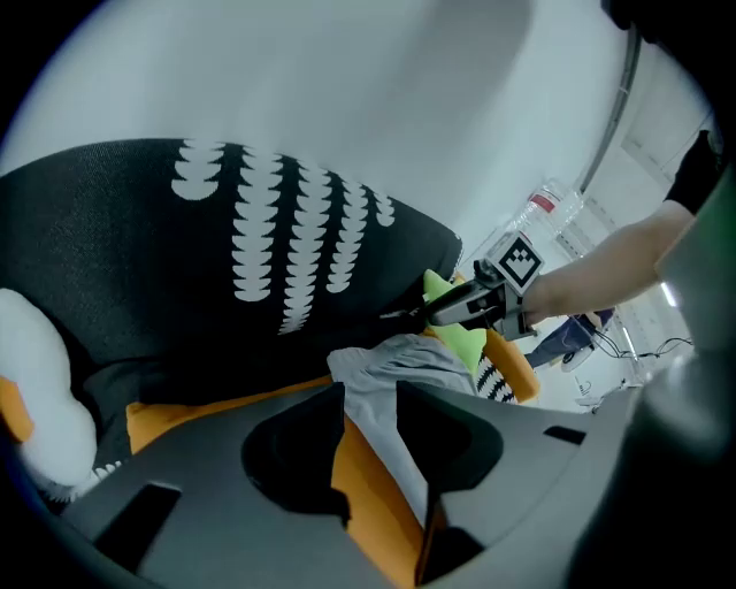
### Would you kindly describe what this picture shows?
A fisheye view from a gripper shows a black item with pale scalloped stripes beside grey, orange and lime green soft items, while a person's arm reaches in from the right with a handheld device bearing a black-and-white square marker.

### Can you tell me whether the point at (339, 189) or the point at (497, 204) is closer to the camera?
the point at (339, 189)

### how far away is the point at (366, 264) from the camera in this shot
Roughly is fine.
approx. 308 mm

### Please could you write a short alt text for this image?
Wrist-camera view of a patterned black item and colourful soft items, with a person's arm reaching in from the right.

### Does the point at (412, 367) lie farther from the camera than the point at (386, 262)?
no

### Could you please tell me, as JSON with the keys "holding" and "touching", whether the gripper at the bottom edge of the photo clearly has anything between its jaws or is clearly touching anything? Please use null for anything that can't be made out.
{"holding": null, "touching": null}

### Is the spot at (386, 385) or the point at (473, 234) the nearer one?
the spot at (386, 385)

